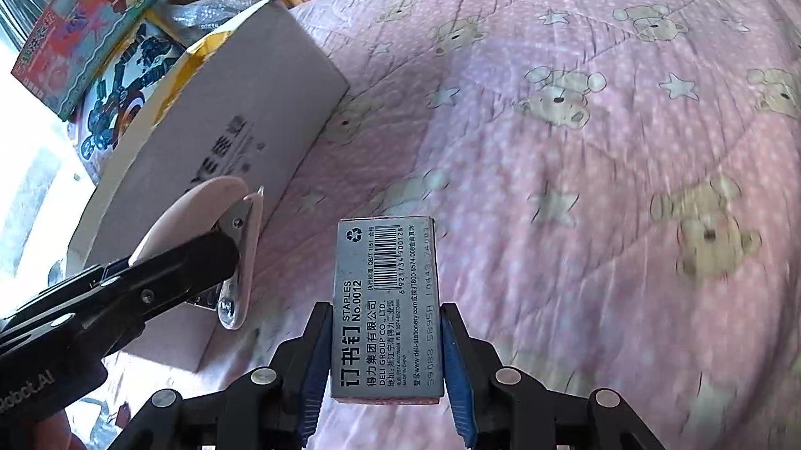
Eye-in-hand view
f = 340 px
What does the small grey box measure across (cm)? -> 3.4
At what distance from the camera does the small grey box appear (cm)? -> 11.0
